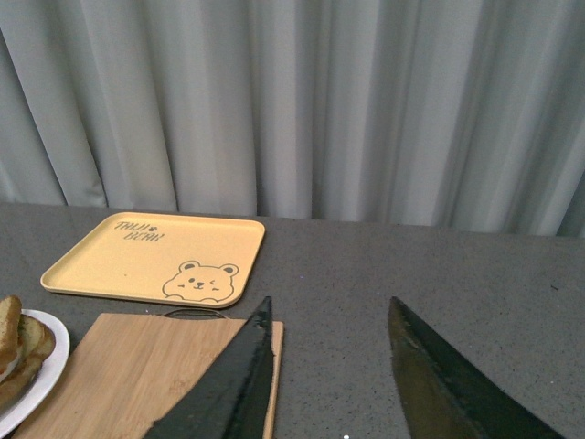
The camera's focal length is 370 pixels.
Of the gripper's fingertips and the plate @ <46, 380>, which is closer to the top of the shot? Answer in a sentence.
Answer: The gripper's fingertips are nearer the top of the shot than the plate @ <46, 380>.
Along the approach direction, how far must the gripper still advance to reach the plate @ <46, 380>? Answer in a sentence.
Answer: To be level with the plate @ <46, 380>, the gripper must still advance 0.169 metres.
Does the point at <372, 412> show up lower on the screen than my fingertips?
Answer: Yes.
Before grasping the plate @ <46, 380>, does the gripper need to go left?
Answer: Yes
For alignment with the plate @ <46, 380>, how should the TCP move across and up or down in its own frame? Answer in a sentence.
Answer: The sideways and vertical offset from the gripper's axis to the plate @ <46, 380> is 0.268 metres left and 0.262 metres down.
